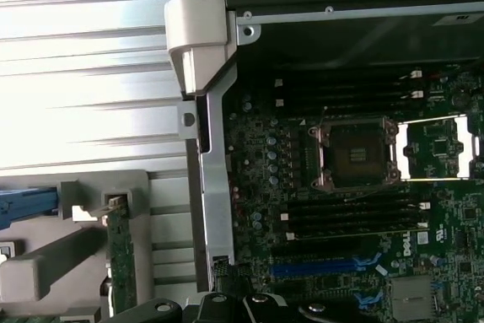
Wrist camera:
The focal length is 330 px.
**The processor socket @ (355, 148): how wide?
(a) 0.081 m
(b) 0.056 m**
a

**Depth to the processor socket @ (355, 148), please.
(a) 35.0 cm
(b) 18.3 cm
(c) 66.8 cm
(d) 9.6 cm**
a

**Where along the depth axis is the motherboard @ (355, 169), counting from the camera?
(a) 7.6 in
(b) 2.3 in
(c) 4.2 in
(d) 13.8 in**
d

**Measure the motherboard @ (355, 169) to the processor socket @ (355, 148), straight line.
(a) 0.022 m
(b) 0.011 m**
a

